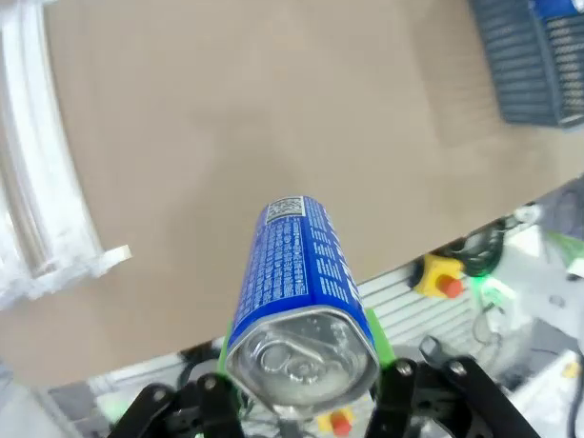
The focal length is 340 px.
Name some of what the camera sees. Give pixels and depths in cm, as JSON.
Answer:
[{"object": "held can", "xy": [302, 285], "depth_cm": 11.6}]

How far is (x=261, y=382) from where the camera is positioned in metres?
0.105

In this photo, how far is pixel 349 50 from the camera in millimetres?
406

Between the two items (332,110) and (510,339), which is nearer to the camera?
(332,110)

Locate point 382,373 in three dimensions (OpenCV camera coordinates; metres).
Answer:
(0.031, 0.052, 0.105)

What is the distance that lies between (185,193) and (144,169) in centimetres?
5.8

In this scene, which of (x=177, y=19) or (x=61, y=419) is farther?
(x=61, y=419)

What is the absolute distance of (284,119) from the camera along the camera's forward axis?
406mm

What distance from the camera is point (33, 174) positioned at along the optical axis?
1.123ft

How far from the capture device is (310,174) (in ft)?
1.398

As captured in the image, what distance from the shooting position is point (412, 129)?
0.444m

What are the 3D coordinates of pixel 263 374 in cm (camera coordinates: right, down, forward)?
(-0.9, 5.1, 10.5)

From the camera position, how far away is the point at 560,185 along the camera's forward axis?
53.5 cm

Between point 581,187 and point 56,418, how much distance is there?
3520mm

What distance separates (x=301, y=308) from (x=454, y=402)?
0.059m

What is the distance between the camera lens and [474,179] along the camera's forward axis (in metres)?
0.482

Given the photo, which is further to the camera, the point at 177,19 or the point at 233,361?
the point at 177,19

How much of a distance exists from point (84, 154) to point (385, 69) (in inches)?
15.67
